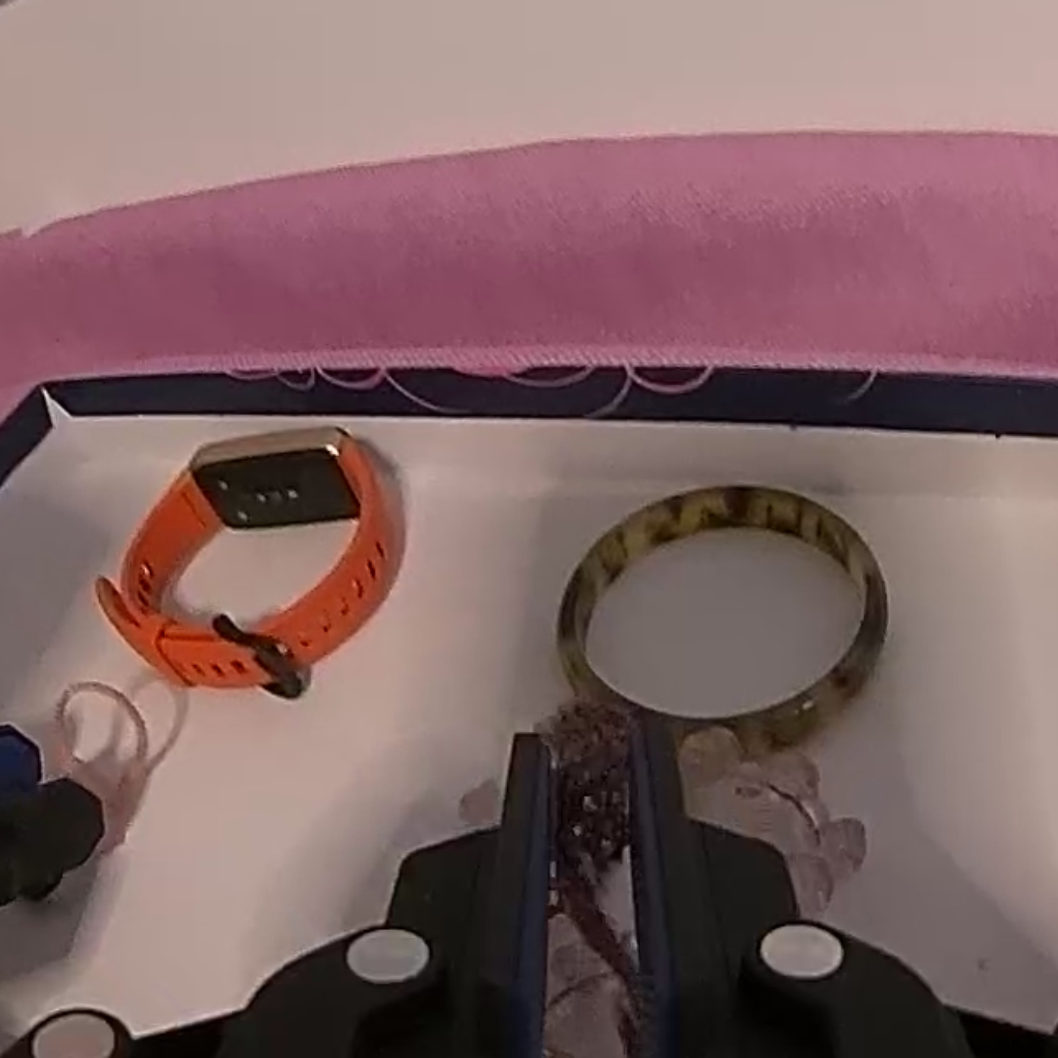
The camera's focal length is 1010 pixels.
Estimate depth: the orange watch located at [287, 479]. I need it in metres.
It's about 0.229 metres away.
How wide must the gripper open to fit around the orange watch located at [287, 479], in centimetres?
6.7 centimetres, roughly.
